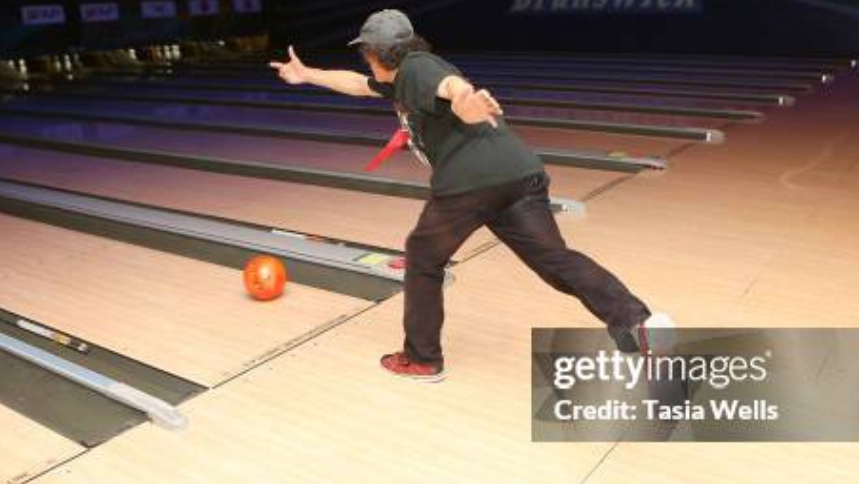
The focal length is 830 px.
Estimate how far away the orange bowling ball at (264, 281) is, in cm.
303.5
